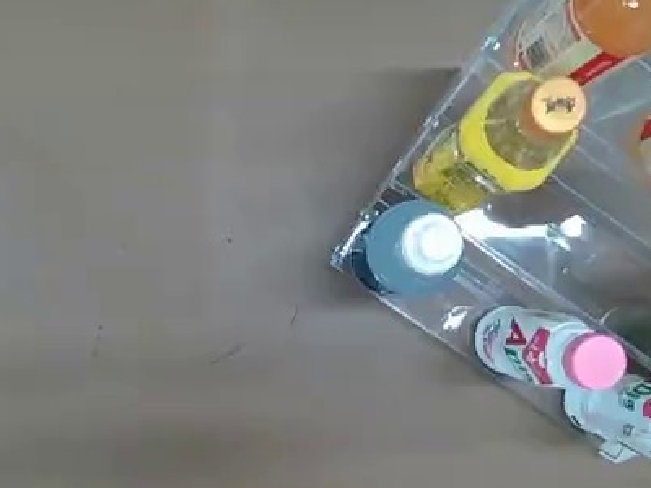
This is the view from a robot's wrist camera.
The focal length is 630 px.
**Looking from the camera, should the label 'the cap at (596, 357) is on the left of the blue bottle at (407, 251)' be rejected?
Options: no | yes**
yes

**To shift a zoomed-in viewing window from the cap at (596, 357) over to the blue bottle at (407, 251), would the window move right or left?
Options: left | right**
left

**Starting a slow upward pan at the bottom of the picture, which would a viewer see before the other: the cap at (596, 357) or the blue bottle at (407, 251)?
Options: the blue bottle | the cap**
the cap

